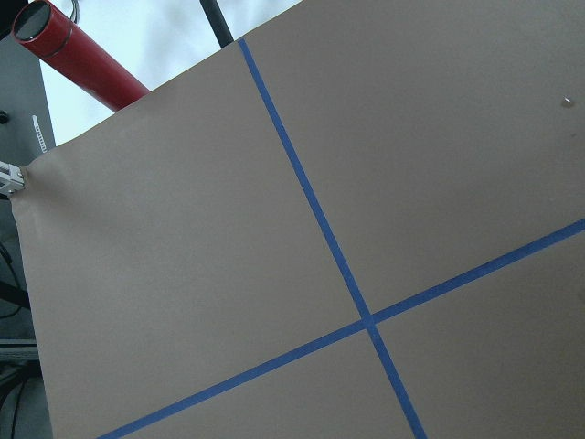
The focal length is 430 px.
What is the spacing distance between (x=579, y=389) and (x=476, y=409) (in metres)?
0.087

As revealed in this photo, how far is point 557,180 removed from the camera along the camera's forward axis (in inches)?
16.03

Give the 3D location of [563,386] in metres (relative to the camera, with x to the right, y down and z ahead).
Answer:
(0.233, 0.142, 0.364)

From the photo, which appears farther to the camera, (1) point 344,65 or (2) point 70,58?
(2) point 70,58

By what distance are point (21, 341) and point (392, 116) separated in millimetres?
1254

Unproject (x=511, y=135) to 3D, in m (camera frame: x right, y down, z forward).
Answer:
(0.221, -0.087, 0.431)

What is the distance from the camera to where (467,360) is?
39.2cm

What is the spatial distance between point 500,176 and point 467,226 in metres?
0.060

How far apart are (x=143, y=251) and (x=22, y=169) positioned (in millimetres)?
256

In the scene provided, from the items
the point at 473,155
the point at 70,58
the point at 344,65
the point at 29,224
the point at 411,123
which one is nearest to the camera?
the point at 473,155

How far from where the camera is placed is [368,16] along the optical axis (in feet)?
1.693

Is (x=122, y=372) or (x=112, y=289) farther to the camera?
(x=112, y=289)

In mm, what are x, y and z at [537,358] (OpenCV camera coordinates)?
(216, 121, 375)

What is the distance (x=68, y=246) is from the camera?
0.565 meters

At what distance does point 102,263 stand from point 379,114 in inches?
15.24

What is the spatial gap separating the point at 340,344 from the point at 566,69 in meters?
0.362

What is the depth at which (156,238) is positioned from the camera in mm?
527

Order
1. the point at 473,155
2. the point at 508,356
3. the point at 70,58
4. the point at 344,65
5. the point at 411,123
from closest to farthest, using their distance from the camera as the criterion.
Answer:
the point at 508,356 < the point at 473,155 < the point at 411,123 < the point at 344,65 < the point at 70,58

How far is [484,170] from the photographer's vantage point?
1.410 feet

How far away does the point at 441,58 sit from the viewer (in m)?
0.474

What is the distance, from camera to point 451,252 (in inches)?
16.52

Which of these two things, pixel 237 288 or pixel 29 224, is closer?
pixel 237 288

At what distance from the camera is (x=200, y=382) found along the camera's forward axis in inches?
18.24
